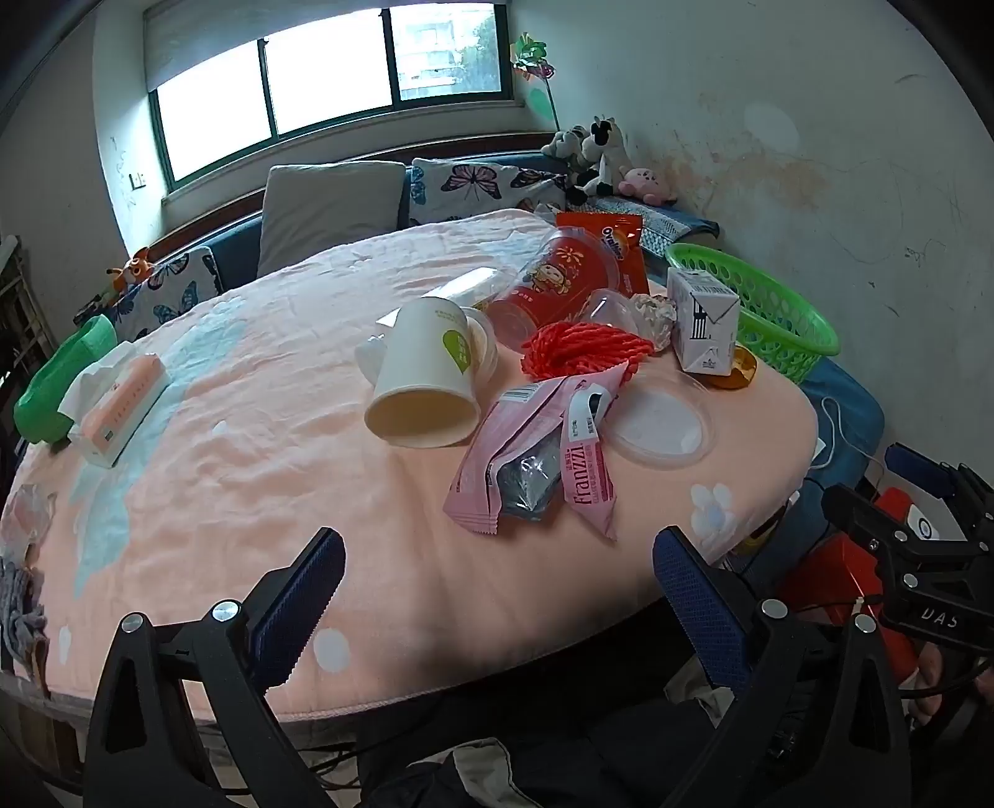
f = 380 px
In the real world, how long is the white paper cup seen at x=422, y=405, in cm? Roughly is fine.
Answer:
10
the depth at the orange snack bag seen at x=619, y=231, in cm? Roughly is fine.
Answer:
31
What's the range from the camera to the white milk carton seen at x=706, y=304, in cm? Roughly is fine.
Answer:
23
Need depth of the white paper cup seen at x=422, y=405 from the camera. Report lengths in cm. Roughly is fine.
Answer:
22
